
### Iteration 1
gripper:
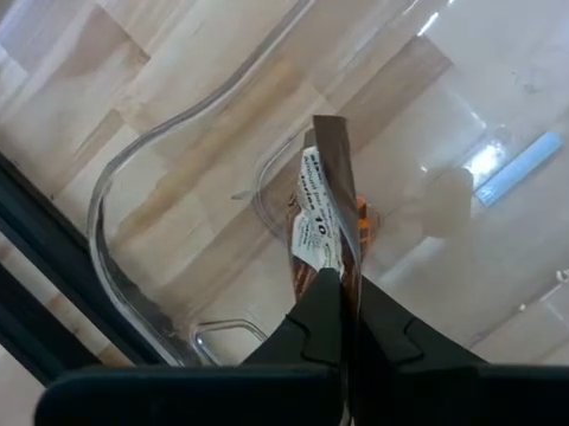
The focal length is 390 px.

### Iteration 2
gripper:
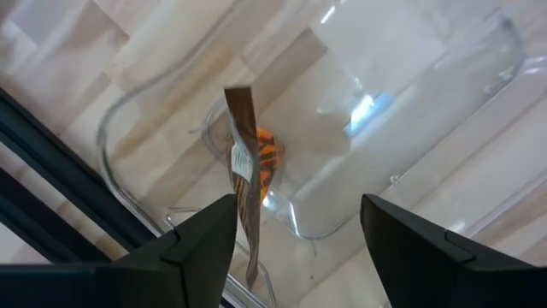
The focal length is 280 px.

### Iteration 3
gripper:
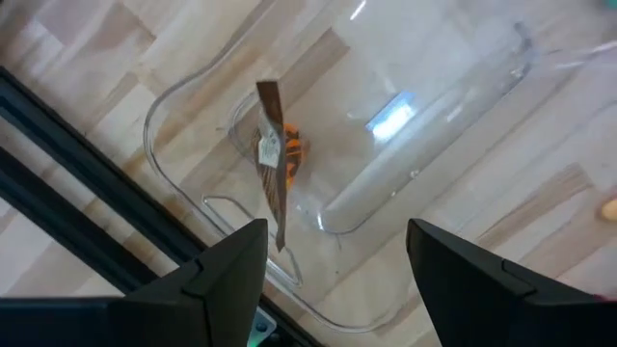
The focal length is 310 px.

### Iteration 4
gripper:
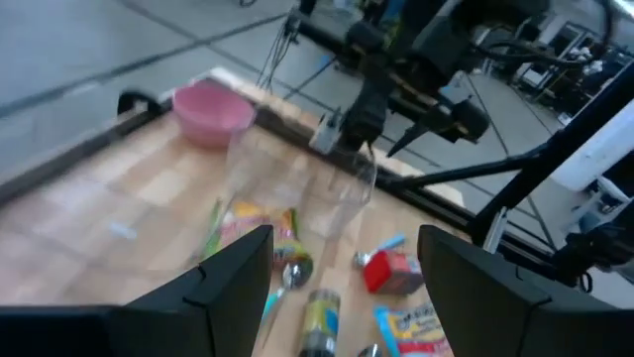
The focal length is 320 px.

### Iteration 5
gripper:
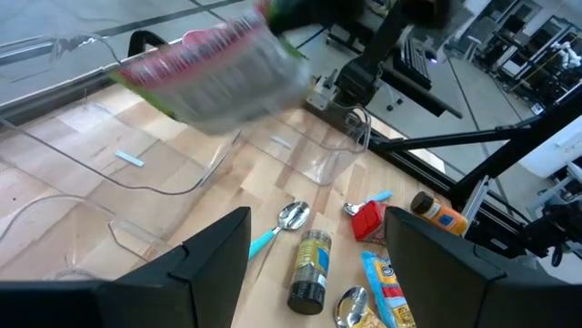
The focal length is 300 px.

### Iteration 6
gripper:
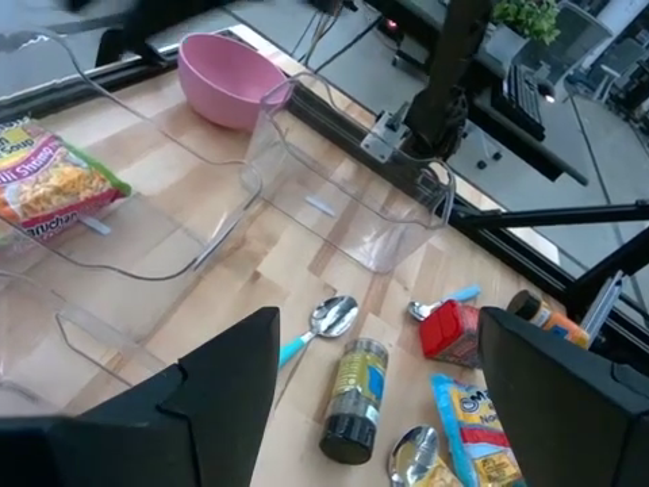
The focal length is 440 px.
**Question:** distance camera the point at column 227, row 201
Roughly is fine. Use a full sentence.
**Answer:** From the viewpoint of this photo, the point at column 227, row 201 is 51 cm away.

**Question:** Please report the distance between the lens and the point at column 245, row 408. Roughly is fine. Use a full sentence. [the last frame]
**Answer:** Measured from the camera, the point at column 245, row 408 is 8 cm away.

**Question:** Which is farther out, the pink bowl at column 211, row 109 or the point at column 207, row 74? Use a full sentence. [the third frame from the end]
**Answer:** Of the pink bowl at column 211, row 109 and the point at column 207, row 74, the one sitting further away is the point at column 207, row 74.

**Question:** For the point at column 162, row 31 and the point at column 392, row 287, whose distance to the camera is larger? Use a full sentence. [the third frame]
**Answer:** Between the point at column 162, row 31 and the point at column 392, row 287, the greater distance from the camera belongs to the point at column 392, row 287.

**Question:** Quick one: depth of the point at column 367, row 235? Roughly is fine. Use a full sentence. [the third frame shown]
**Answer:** The camera is separated from the point at column 367, row 235 by 28 cm.

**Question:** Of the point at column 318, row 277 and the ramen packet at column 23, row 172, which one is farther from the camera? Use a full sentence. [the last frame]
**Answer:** Looking at the ramen packet at column 23, row 172 and the point at column 318, row 277, the one further back is the point at column 318, row 277.

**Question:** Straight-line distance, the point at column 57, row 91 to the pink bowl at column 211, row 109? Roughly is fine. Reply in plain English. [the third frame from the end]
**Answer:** Straight-line distance, the point at column 57, row 91 to the pink bowl at column 211, row 109: 167 cm.

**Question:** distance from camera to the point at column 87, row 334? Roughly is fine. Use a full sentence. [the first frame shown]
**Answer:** The picture puts the point at column 87, row 334 at a depth of 24 cm.

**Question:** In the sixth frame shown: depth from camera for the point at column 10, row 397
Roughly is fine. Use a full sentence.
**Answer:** The estimated depth of the point at column 10, row 397 from the camera is 30 cm.

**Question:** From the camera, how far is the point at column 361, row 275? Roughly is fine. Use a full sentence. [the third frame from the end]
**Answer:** The camera sees the point at column 361, row 275 at a depth of 54 cm.

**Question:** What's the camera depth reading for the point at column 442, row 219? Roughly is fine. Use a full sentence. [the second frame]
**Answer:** Along the camera's viewing axis, the point at column 442, row 219 is 23 cm out.

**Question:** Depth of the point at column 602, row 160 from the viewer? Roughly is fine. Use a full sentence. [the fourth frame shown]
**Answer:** The point at column 602, row 160 sits 350 cm from the camera.

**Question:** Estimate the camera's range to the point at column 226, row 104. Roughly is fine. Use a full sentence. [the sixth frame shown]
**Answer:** Measured from the camera, the point at column 226, row 104 is 55 cm away.

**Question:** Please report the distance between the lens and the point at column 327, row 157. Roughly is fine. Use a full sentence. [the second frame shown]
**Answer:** The range from the camera to the point at column 327, row 157 is 22 cm.

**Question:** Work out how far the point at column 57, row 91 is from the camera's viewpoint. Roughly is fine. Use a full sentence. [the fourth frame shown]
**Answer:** The range from the camera to the point at column 57, row 91 is 175 cm.

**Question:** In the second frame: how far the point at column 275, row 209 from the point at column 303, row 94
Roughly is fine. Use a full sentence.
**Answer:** In the real scene, the point at column 275, row 209 and the point at column 303, row 94 are separated by 10 cm, point to point.

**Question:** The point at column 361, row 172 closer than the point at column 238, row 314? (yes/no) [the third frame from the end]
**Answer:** No

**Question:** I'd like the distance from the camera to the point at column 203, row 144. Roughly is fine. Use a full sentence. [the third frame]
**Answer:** The camera sees the point at column 203, row 144 at a depth of 26 cm.

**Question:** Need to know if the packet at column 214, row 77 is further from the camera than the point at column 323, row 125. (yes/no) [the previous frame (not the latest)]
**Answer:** No

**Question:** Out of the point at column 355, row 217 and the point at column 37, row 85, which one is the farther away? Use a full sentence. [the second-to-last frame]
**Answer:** As for the point at column 355, row 217 and the point at column 37, row 85, the farther away is the point at column 355, row 217.

